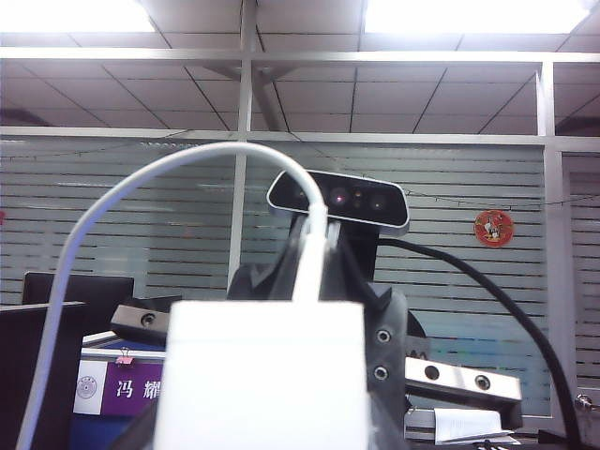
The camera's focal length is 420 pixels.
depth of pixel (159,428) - 8.0 centimetres.
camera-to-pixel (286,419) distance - 8.0 centimetres.
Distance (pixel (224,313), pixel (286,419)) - 2.3 centimetres.
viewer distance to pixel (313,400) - 8.2 centimetres.
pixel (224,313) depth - 8.6 centimetres.
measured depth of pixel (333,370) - 8.4 centimetres.
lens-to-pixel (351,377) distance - 8.4 centimetres.
